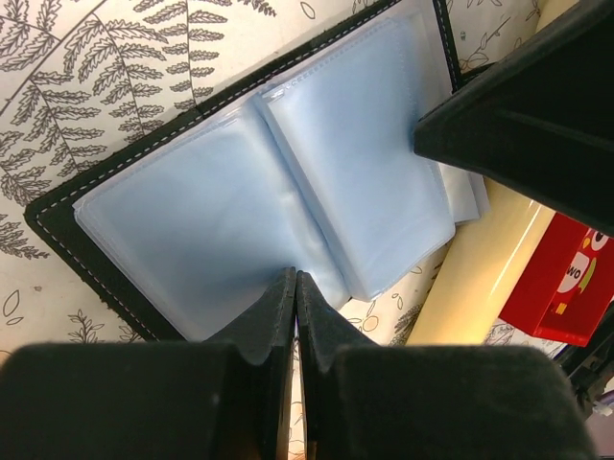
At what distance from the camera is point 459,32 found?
5.91 inches

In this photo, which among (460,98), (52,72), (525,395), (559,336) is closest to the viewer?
(525,395)

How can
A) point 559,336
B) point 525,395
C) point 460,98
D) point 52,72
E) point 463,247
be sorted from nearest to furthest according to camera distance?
point 525,395
point 52,72
point 460,98
point 463,247
point 559,336

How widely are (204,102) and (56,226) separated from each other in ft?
0.19

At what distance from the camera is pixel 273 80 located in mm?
123

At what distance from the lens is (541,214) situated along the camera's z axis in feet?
0.51

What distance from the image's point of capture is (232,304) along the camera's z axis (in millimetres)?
142

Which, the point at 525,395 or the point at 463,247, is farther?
the point at 463,247

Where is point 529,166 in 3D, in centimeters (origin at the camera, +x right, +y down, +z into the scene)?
(7.1, -2.1, 11.6)

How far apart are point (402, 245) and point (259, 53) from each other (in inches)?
3.69

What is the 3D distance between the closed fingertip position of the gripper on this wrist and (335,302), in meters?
0.03

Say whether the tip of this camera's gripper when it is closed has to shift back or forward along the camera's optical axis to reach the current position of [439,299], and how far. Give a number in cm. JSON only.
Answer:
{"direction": "forward", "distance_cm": 3.1}

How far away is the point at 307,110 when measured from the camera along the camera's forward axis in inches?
4.84

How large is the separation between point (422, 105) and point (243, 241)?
3.36 inches

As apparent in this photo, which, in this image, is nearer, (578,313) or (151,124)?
(151,124)

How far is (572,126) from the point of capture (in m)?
0.10

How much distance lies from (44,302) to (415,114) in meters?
0.14

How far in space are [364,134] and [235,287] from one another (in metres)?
0.07

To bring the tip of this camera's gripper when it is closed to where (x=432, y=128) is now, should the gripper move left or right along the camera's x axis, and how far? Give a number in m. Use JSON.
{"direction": "right", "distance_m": 0.049}

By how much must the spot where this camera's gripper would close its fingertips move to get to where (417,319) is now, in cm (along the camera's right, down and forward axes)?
(6.3, 2.7, 4.5)

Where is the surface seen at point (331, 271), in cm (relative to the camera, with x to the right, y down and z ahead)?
(1.3, 1.6, 15.7)

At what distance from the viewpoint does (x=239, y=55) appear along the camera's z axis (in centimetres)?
11.9

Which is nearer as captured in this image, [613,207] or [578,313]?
[613,207]

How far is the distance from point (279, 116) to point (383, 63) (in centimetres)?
4.2

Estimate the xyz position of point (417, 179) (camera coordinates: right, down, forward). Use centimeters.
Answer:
(4.8, -2.2, 15.2)

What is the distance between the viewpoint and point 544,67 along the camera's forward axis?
98 millimetres

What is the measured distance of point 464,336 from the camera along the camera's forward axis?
17.9cm
